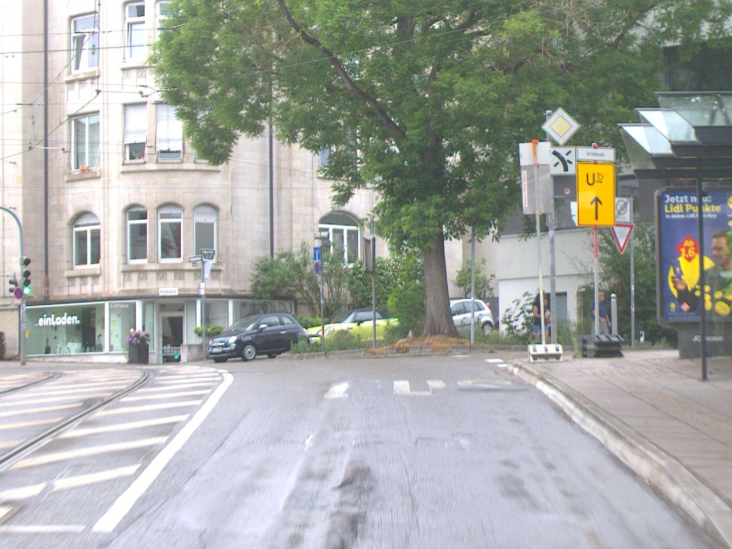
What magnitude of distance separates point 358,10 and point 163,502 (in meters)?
34.4

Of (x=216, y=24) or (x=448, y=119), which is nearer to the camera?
(x=448, y=119)

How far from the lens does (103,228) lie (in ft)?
253

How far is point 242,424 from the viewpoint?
59.3 ft

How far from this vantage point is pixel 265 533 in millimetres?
11514

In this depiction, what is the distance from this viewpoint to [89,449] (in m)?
15.9

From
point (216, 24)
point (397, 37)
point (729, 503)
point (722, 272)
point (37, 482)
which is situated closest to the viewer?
point (729, 503)

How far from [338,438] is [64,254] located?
60.0m

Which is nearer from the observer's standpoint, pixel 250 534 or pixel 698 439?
pixel 250 534

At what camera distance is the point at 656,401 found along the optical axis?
60.7ft

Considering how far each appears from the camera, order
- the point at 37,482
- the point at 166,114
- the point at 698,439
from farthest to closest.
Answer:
the point at 166,114, the point at 698,439, the point at 37,482

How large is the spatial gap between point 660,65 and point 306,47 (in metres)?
11.1

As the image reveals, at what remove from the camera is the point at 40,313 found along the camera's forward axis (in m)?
75.0

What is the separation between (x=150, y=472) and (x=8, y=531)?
9.44ft

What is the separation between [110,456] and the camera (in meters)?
15.2

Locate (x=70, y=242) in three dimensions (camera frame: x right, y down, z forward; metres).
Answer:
(-11.15, -1.20, 75.75)

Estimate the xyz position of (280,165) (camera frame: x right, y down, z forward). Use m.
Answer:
(-3.16, -4.03, 74.33)

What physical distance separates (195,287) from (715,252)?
47.0 meters

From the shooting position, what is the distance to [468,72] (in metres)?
46.3

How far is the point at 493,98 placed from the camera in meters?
45.6

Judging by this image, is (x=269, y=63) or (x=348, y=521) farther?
(x=269, y=63)

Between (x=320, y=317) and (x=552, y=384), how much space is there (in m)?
42.7

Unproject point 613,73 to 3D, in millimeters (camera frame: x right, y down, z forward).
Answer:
(6111, -4935, 49528)
